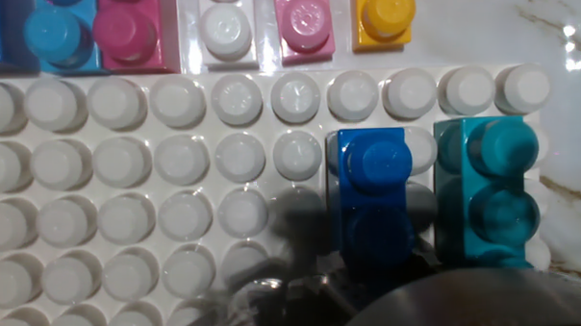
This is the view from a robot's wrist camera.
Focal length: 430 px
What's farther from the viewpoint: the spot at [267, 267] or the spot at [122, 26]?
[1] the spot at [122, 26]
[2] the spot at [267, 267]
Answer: 2
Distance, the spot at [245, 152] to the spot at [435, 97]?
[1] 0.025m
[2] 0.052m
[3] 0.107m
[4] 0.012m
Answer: 3
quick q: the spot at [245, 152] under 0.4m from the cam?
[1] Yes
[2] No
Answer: 1
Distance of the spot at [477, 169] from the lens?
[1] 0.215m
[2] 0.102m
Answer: 1
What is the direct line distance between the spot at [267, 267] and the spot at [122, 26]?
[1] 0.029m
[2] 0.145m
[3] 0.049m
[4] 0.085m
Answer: 2
